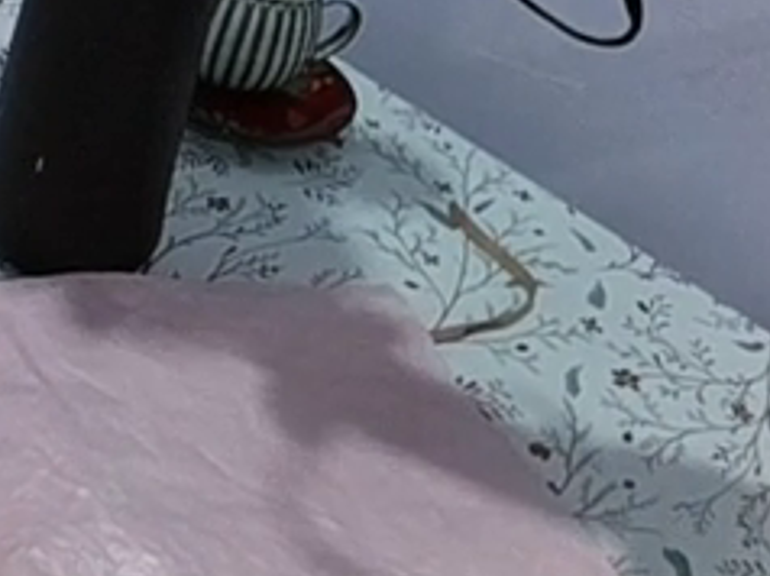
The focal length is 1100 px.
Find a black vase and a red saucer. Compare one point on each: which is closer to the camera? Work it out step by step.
Black vase: pixel (101, 63), depth ≈ 45.0 cm
Red saucer: pixel (312, 111), depth ≈ 70.3 cm
Compare the depths: 45.0 < 70.3
Answer: black vase
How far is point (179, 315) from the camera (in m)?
0.503
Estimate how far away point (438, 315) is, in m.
0.594
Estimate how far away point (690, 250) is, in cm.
79.6
